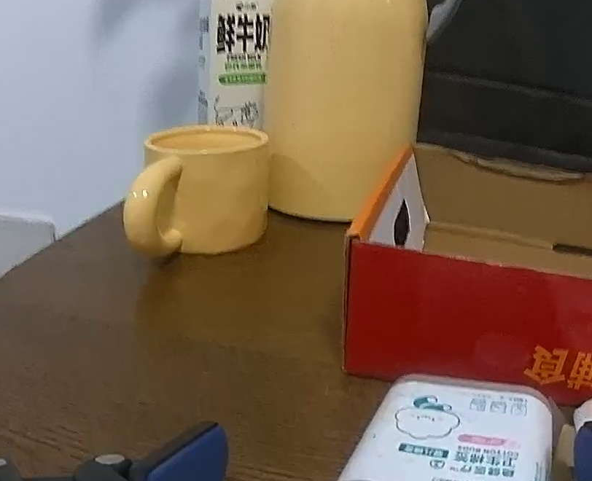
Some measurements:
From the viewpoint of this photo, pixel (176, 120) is 76cm away.
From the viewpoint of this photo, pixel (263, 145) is 39cm away.
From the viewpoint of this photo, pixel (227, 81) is 53cm away.
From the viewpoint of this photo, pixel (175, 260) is 38cm away.
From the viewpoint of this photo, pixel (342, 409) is 23cm away.
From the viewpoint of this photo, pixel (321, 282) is 35cm away.
